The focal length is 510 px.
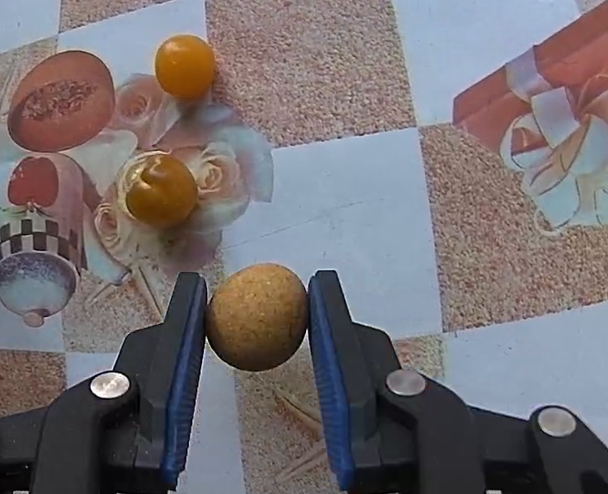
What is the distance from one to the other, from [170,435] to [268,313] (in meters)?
0.044

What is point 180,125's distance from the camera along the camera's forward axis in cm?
16.5

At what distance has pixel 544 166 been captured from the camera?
145 millimetres

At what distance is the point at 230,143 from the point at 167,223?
0.111 ft

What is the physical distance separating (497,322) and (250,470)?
9.2 cm

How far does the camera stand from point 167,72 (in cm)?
15.1

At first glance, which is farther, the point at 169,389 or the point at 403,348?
the point at 403,348

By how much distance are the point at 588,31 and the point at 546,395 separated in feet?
0.391

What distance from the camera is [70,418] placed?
0.226ft

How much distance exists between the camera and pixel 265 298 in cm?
11.3

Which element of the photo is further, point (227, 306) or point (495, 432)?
point (227, 306)

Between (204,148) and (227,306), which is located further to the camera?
(204,148)

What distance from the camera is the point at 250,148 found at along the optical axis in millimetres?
161

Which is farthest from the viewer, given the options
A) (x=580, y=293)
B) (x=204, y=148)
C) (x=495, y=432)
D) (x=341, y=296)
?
(x=204, y=148)

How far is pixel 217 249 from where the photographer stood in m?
0.162

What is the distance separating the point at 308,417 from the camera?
15.6cm

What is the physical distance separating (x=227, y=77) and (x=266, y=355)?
3.82 inches

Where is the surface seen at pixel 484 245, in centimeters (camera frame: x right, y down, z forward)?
(5.5, 0.1, 14.8)

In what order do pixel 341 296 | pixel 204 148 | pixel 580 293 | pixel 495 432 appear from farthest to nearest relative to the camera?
pixel 204 148
pixel 580 293
pixel 341 296
pixel 495 432

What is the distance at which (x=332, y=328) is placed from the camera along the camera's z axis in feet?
0.317

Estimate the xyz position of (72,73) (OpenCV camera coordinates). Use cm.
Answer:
(-9.0, -6.5, 17.4)

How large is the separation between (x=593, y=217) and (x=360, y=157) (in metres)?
0.078

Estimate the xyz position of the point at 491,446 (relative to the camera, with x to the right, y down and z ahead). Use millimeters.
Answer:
(30, 32, 72)
